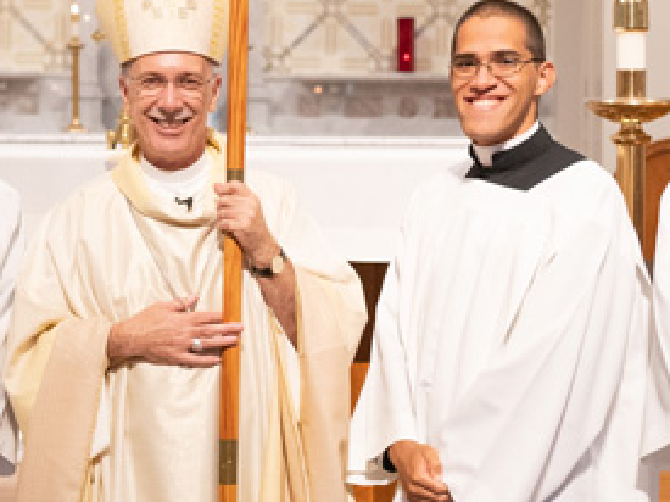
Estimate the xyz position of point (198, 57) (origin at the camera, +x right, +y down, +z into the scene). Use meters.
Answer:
(-0.25, -0.35, 3.81)

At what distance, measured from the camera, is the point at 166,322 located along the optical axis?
3.69 metres

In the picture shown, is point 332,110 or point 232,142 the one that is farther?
point 332,110

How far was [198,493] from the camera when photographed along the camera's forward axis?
12.3 ft

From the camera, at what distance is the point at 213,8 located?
151 inches

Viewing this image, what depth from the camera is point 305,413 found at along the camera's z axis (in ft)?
12.6

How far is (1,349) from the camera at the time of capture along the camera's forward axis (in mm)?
3855

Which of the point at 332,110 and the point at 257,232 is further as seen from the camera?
the point at 332,110

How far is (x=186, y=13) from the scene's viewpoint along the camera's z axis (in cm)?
378

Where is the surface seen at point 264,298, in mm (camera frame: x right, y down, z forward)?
(-127, 85, 3793)

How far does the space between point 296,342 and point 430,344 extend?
0.25m

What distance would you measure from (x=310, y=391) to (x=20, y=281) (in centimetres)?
57

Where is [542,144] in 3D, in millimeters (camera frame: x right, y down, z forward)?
(381, -194, 3940)

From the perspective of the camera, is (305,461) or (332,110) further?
(332,110)

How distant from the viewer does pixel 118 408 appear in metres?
3.81

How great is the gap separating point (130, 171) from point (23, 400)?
46 cm

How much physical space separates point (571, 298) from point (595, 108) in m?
1.01

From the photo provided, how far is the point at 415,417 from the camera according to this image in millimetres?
3862

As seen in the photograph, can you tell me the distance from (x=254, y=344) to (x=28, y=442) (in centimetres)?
45

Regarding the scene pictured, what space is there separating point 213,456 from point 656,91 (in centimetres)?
711

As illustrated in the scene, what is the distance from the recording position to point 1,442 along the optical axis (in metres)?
3.82
